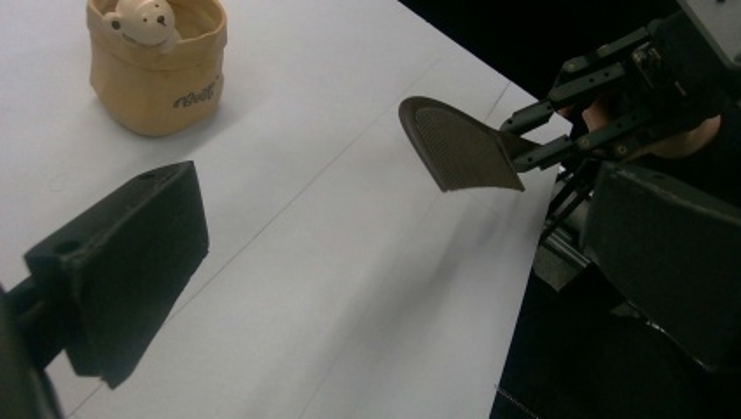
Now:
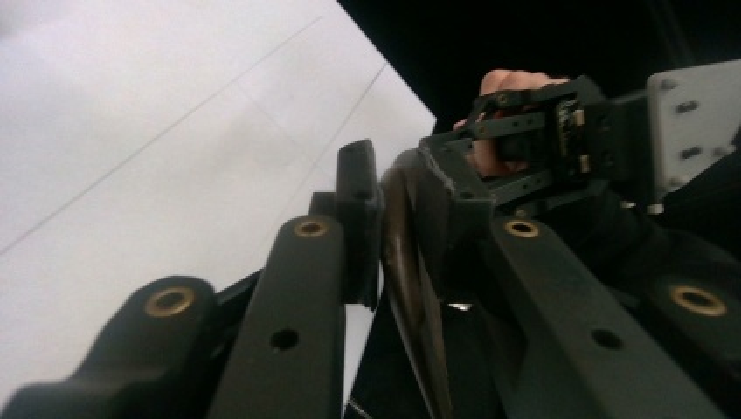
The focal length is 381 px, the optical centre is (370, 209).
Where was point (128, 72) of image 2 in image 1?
[303, 128]
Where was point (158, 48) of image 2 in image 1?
[320, 108]
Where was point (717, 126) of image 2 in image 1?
out of view
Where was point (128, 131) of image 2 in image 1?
[306, 167]
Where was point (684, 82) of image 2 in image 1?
out of view
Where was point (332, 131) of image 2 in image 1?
hidden
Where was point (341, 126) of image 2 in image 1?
hidden
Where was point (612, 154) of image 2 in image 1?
moved
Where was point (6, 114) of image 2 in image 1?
[240, 165]
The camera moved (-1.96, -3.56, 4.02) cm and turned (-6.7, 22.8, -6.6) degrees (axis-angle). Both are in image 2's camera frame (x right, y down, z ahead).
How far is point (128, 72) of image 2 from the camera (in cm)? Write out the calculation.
In image 1: (303, 128)
Lens distortion: small
Without the rotation = (303, 128) rotated by (6.7, -22.8, 6.6) degrees = (134, 43)
Disparity in y = 43 − 72 = -29 px
Pixels from centre = 43 − 209 = -166 px
Depth = (focal length × move down − pixels from centre × move ahead) ÷ disparity = (381 × (-3.56) − (-166) × 4.02) ÷ (-29) = (-1356.36 − (-667.32)) ÷ (-29) = -689.04 ÷ (-29) = 23.8 cm
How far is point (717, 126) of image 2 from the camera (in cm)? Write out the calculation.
In image 1: out of view, so can't triangulate
Depth by eye ≈ 17.5 cm
